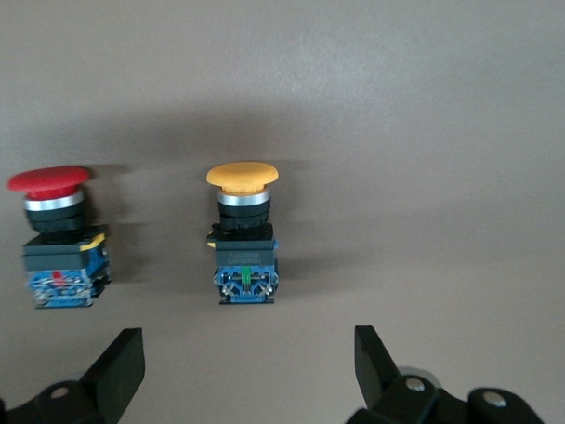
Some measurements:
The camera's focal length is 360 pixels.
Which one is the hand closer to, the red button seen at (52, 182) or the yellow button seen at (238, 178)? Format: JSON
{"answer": "yellow button"}
